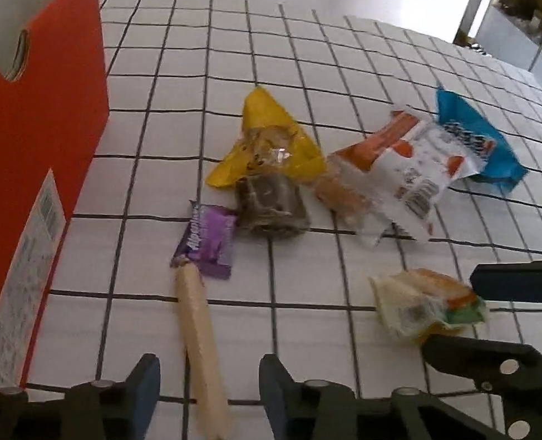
<question>Along the viewing direction, how far away is the black grid @ (157, 78) (millimeters)? Format: JSON</question>
<answer>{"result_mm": 283}</answer>
<question>What's farther from the viewpoint: the yellow packet @ (269, 144) or the pale sausage stick @ (200, 355)? Format: JSON</question>
<answer>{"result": "yellow packet"}</answer>
<question>How far away does the purple candy @ (207, 241) sit from the point where this was shot (millimeters)? Format: JSON</question>
<answer>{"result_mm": 191}</answer>
<question>Range to the dark brown cake @ (269, 203) (millimeters)? Format: JSON</question>
<answer>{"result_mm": 191}</answer>
<question>Now find how far the pale sausage stick @ (200, 355) is from point (231, 140). In millimeters, please. Format: JSON</question>
<answer>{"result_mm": 140}</answer>
<question>What distance is there between the dark brown cake @ (269, 203) and the yellow packet @ (269, 144) (millimeters)? Format: JSON</question>
<answer>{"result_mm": 38}</answer>
<question>In this picture, how far from the camera is point (231, 140) (millimeters)? Format: JSON</question>
<answer>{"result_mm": 251}</answer>
